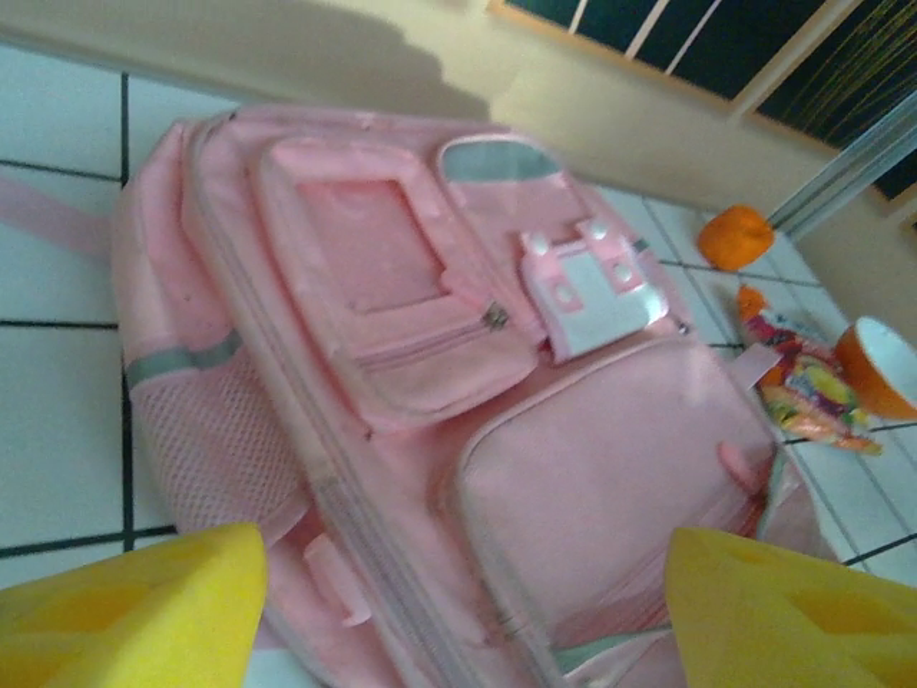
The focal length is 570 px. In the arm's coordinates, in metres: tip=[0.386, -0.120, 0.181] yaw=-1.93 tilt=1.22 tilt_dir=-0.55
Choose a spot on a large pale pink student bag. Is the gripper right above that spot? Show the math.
Large pale pink student bag: pixel (409, 357)
Where the gripper would land: (283, 678)
Offset right in the image ≈ 0.028 m
Offset up in the image ≈ 0.129 m
Image right, in the arm's axes = (cos(yaw), sin(yaw)) = (cos(-1.93), sin(-1.93)) = (-0.352, -0.936)
Image up, in the arm's axes = (-sin(yaw), cos(yaw)) = (0.936, -0.352)
Move = offset right · image right + offset up · image up = 0.028 · (-0.352, -0.936) + 0.129 · (0.936, -0.352) = (0.111, -0.072) m
New position = tip + move = (0.386, -0.120) + (0.111, -0.072) = (0.497, -0.192) m
Length of the move = √(0.111² + (-0.072)²) = 0.132 m
Lined up (within 0.02 m)? 0.132 ≥ 0.02, so no
